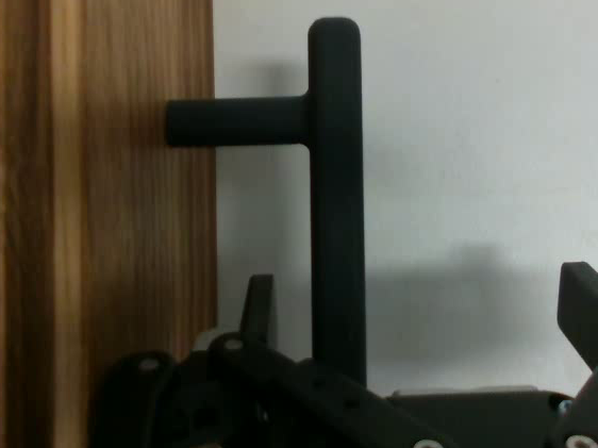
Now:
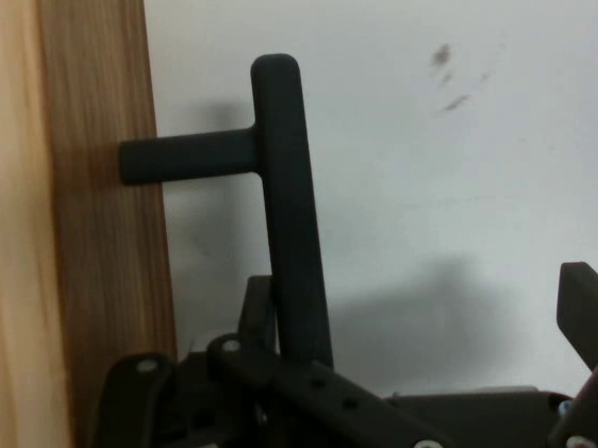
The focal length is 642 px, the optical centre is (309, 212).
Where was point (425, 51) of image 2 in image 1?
out of view
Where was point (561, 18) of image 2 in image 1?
out of view
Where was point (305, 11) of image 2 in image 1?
out of view
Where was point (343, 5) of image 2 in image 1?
out of view
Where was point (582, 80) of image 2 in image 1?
out of view
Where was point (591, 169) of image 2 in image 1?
out of view
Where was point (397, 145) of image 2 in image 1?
out of view
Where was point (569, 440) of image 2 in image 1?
on the gripper
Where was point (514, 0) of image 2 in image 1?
out of view
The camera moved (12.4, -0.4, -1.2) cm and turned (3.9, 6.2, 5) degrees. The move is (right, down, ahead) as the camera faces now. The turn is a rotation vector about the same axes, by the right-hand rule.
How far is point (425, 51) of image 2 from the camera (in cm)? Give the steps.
Match in image 1: out of view, so can't triangulate
Depth ≈ 25.1 cm
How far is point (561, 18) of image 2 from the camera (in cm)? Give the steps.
Match in image 1: out of view, so can't triangulate
Depth ≈ 25.0 cm
